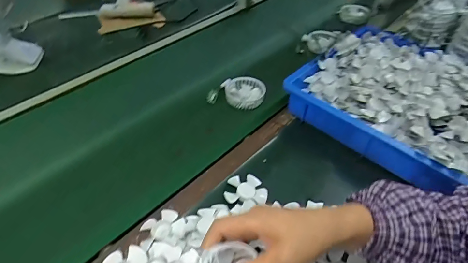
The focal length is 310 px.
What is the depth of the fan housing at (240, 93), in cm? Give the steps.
Endpoints: (220, 87), (266, 87)
True span ≈ 10.6 cm
Span in the image = 266 − 220 = 46 px
Depth = focal length × true span ÷ span in the image = 310 × 10.6 ÷ 46 = 71.4 cm
